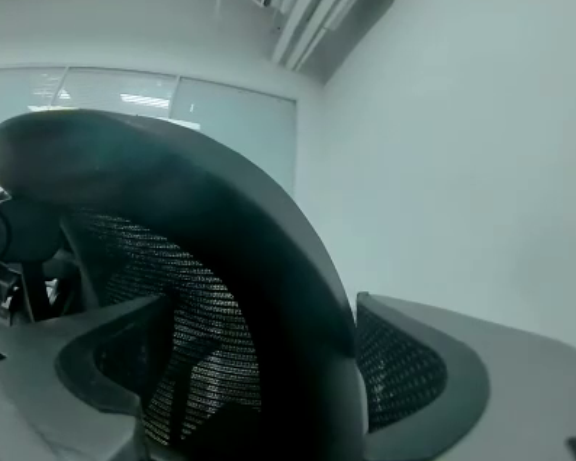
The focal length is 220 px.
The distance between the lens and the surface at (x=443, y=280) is 0.86 m.
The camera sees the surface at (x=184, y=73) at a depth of 1.37 m.
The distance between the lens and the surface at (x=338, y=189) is 1.63 m.
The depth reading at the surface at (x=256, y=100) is 1.61 m.
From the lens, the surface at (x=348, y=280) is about 1.46 m away.
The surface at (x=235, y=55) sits 1.53 m from the camera.
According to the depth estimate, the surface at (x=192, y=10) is 1.34 m from the camera.
